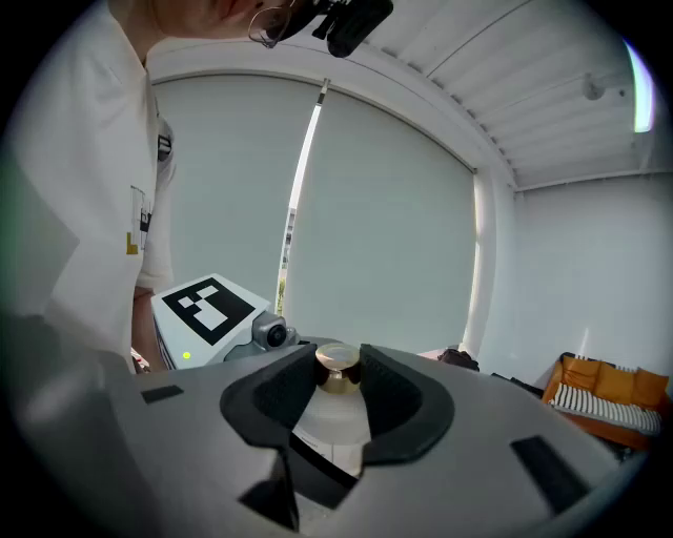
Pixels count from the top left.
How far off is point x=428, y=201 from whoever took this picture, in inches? Estimated at 43.9 in.
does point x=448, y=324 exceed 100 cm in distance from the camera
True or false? true
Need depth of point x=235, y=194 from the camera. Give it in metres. Close to 0.694 m.
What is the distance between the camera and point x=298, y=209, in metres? The camera is 0.812 m from point x=298, y=209.
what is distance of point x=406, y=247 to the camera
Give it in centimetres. Its depth is about 105.0 cm.
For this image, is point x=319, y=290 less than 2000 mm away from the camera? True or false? true
